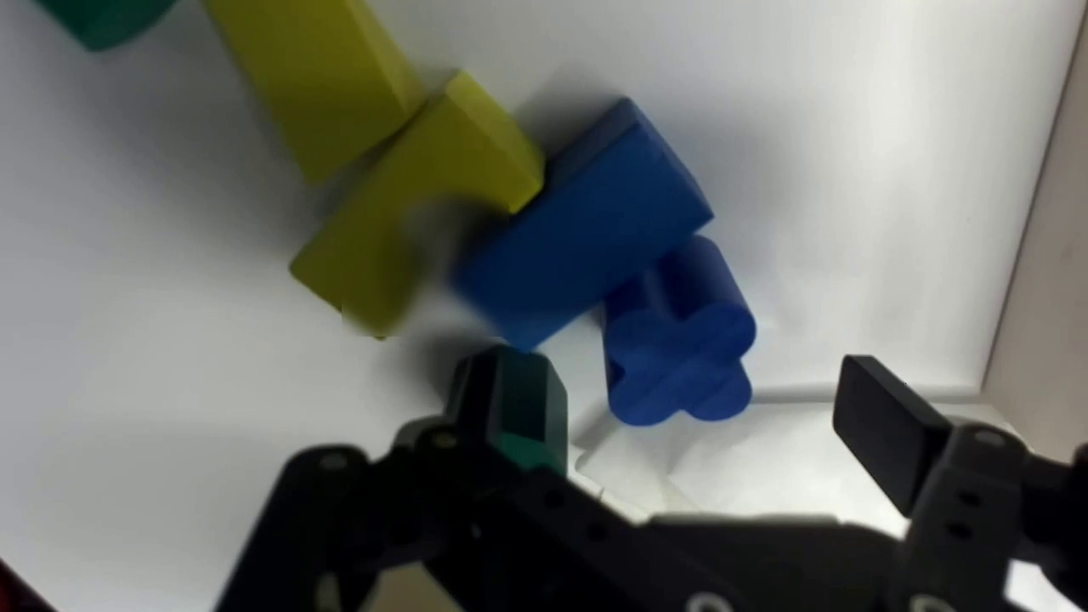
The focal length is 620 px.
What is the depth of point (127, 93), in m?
0.156
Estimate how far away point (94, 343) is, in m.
0.194
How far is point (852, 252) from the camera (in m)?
0.182
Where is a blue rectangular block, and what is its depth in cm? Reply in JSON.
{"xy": [621, 209], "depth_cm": 13.5}
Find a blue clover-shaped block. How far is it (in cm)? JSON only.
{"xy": [677, 315], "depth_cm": 13.3}
